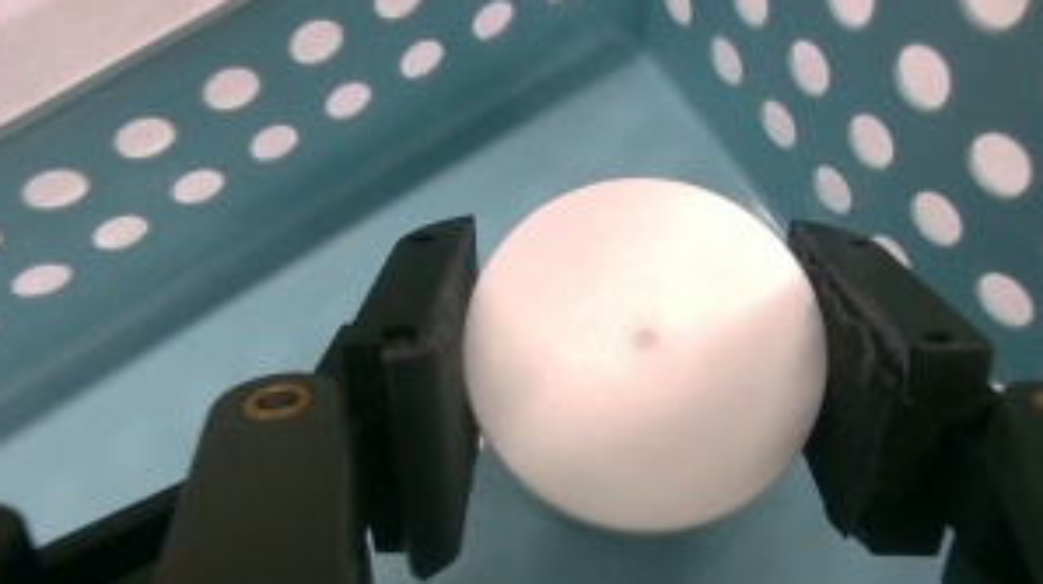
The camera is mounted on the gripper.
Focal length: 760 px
Question: need width of the white ball
Use centimeters. Round it. Don't use digits.
Answer: Four centimetres.

